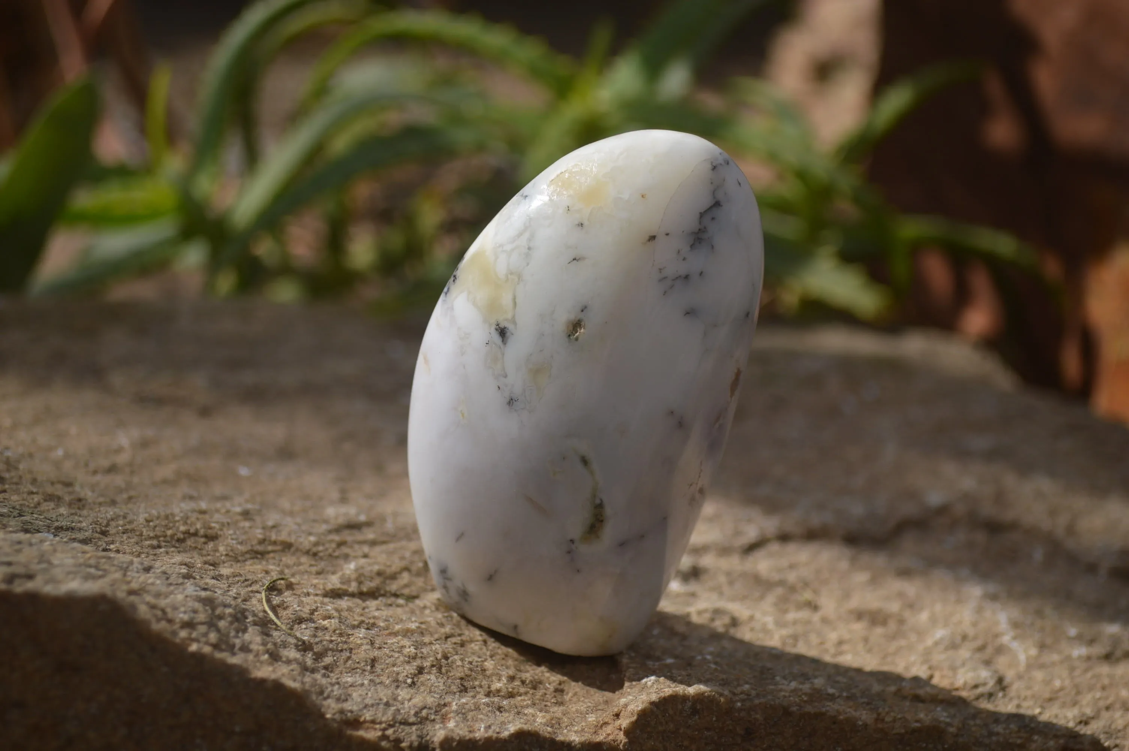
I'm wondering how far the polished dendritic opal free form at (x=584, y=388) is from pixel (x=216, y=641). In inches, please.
3.2 in
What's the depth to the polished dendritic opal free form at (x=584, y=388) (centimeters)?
28.5 cm
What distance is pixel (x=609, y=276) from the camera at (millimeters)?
283 mm
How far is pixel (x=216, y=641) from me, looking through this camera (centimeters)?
26.4 cm
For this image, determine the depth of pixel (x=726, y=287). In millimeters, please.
288 mm
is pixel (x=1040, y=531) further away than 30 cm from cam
Yes
